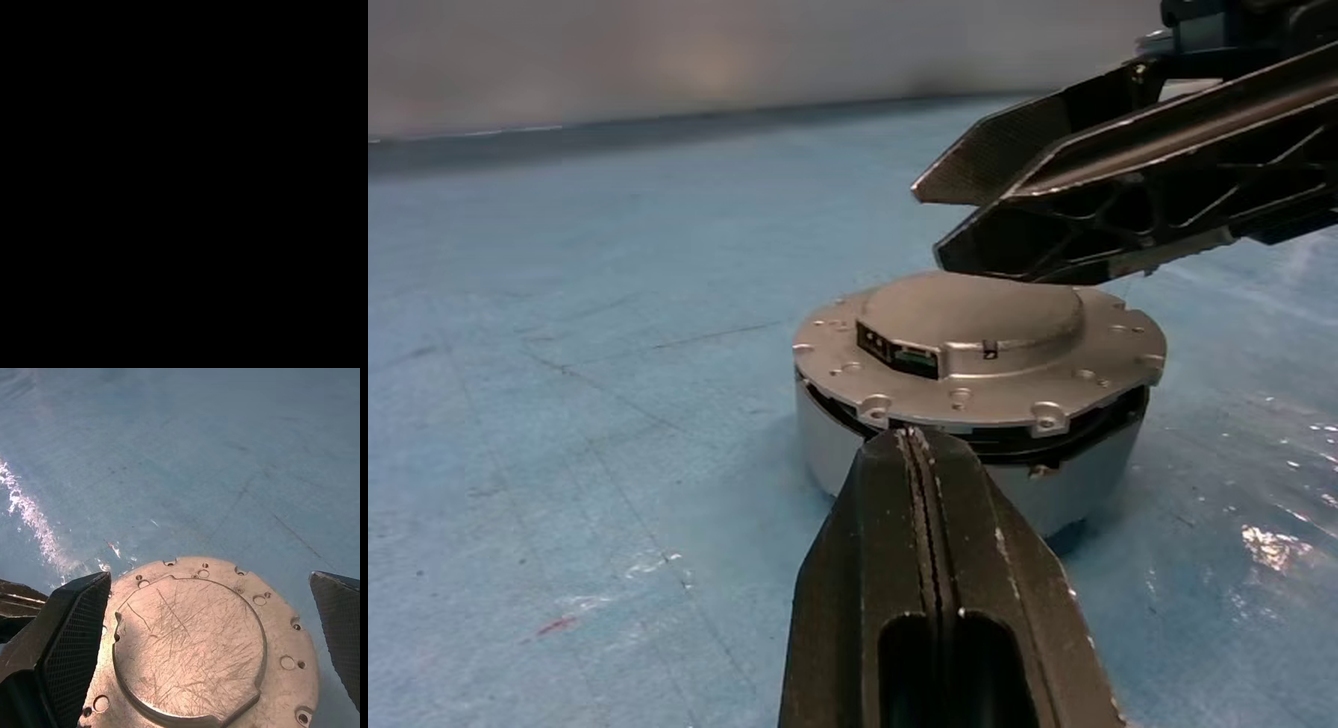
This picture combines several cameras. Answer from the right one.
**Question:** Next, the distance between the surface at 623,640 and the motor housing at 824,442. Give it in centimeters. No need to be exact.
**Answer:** About 6 cm.

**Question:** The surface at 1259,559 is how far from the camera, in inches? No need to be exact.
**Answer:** About 6 in.

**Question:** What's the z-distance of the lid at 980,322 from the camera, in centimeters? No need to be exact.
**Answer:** About 13 cm.

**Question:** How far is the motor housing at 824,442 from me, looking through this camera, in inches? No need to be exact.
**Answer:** About 6 in.

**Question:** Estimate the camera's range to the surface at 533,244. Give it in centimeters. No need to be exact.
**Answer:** About 32 cm.

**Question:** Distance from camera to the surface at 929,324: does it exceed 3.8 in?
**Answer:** Yes.

